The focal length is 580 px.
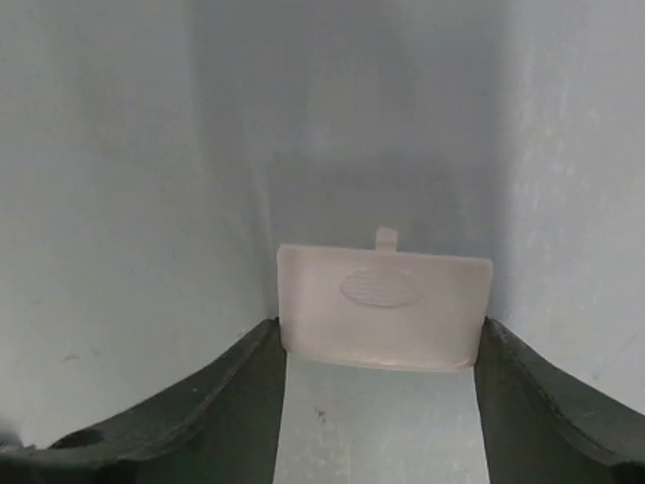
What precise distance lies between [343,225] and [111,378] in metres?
0.080

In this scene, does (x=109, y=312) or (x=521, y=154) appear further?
(x=109, y=312)

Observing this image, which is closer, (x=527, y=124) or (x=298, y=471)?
(x=527, y=124)

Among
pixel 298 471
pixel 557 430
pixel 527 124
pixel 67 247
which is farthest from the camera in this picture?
pixel 298 471

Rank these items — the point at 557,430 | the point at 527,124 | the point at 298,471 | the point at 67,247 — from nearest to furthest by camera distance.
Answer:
the point at 557,430 < the point at 527,124 < the point at 67,247 < the point at 298,471

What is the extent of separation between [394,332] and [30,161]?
0.095 meters

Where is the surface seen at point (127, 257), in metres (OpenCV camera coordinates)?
(-0.048, 0.004, 0.150)

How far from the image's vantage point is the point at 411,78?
4.98 inches

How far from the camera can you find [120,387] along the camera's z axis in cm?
16.6

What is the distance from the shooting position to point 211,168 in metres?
0.139

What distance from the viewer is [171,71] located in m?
0.131

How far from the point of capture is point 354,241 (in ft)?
0.467

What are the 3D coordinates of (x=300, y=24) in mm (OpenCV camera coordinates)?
(-4, -46, 125)

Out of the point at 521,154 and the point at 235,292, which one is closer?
the point at 521,154

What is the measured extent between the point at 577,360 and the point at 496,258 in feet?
0.129

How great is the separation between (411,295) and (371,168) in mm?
31

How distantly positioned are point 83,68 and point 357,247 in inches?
2.87

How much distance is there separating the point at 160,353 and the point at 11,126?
0.216 feet

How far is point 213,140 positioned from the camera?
0.447ft

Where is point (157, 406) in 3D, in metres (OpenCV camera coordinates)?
(-0.026, 0.026, 0.092)

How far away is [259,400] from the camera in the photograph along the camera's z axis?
0.117m

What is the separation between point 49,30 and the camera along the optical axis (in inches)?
5.14

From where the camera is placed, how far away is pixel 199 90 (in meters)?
0.132
